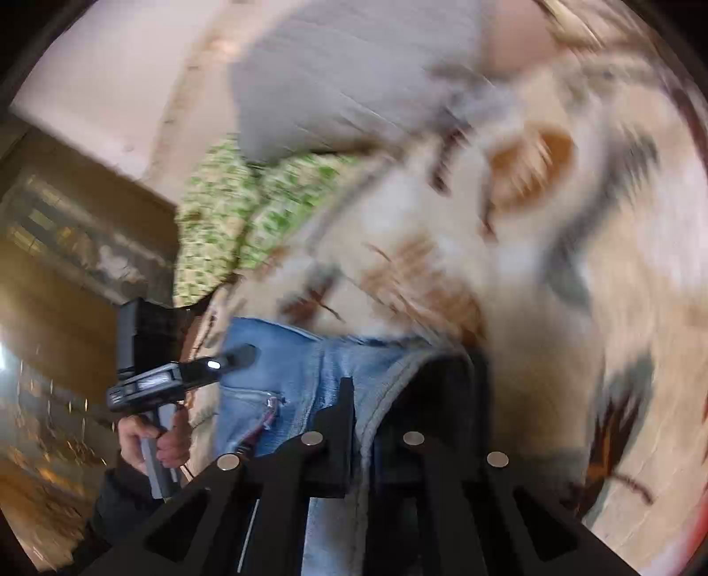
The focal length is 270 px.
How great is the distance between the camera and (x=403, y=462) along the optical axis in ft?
0.256

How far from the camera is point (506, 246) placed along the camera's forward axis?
167 mm

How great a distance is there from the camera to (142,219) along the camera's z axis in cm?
91.6

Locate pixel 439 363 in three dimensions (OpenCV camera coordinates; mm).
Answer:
(41, 26, 133)

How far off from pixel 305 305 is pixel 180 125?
103.5cm

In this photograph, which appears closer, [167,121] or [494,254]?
[494,254]

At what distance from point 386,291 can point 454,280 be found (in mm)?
68

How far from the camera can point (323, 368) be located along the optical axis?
17.0cm

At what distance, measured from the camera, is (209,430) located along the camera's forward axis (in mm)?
373

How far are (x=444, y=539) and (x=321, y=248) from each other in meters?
0.365

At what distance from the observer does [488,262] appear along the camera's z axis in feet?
0.594

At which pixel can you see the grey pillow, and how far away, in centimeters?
[354,80], 26.9 centimeters

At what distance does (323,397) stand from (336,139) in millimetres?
378

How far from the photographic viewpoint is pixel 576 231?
11.9cm

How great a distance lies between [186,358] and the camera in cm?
66.3

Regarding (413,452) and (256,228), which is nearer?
(413,452)

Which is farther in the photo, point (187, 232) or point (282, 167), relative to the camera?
point (187, 232)

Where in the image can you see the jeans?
(283, 368)

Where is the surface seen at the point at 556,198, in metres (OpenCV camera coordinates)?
(0.153, -0.088, 0.156)
